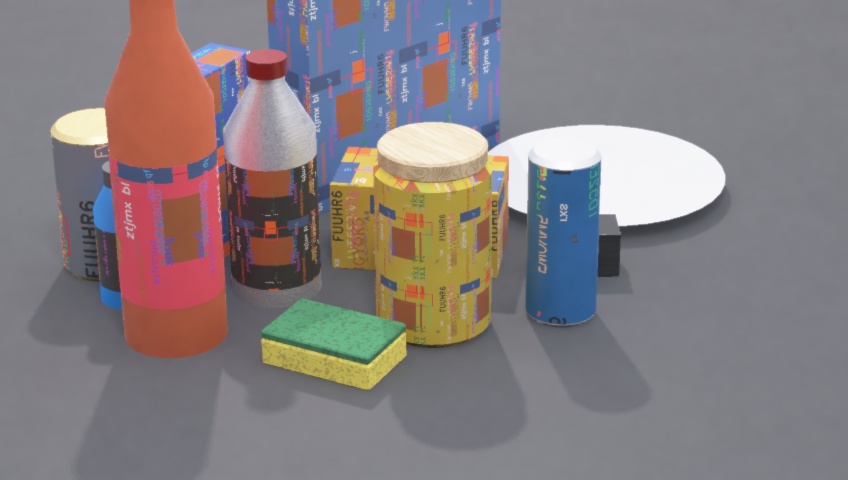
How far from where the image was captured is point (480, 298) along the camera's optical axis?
136.9cm

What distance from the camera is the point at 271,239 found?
1406mm

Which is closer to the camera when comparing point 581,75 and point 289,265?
point 289,265

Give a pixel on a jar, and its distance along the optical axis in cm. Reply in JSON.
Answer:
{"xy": [433, 232], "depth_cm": 132.6}

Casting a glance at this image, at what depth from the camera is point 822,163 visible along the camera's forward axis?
1.668 metres

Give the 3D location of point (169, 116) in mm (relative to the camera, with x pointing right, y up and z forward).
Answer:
(-173, 84, 1283)

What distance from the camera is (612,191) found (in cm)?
160.8

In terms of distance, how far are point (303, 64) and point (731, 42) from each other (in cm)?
59.7

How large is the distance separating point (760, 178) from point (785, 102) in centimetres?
18.4

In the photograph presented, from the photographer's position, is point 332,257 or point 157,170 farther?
point 332,257

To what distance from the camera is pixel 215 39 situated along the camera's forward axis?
1.968m

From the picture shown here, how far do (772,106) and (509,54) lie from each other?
0.284m

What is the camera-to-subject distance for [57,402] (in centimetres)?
130.9

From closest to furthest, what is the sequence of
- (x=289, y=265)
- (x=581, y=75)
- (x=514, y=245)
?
(x=289, y=265) < (x=514, y=245) < (x=581, y=75)

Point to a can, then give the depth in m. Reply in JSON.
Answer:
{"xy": [562, 231], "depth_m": 1.361}

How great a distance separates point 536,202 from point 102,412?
0.342m

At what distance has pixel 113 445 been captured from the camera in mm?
1258

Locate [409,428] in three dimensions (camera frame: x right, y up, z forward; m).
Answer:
(-0.010, -0.127, 1.274)

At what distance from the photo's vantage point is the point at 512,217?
1.573 meters
